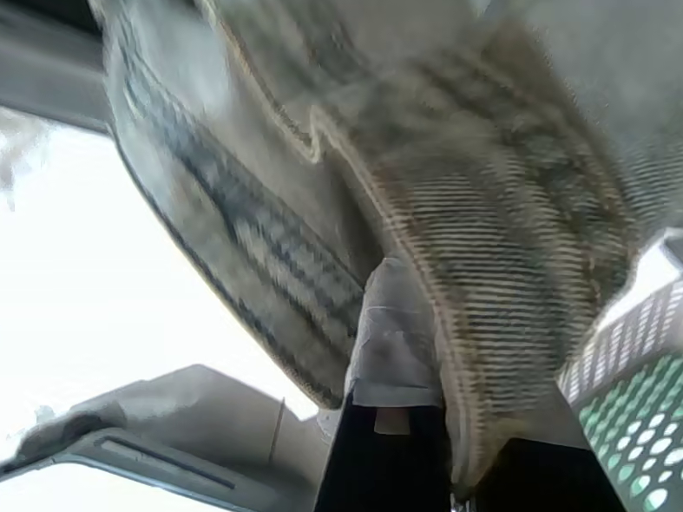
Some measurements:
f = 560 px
range offset the surface at (149, 318) behind the surface at (21, 47) (centimeters) = 38.6
the surface at (5, 214) camera depth (centimeters) = 73.1
the surface at (201, 298) camera range (centimeters) = 71.7
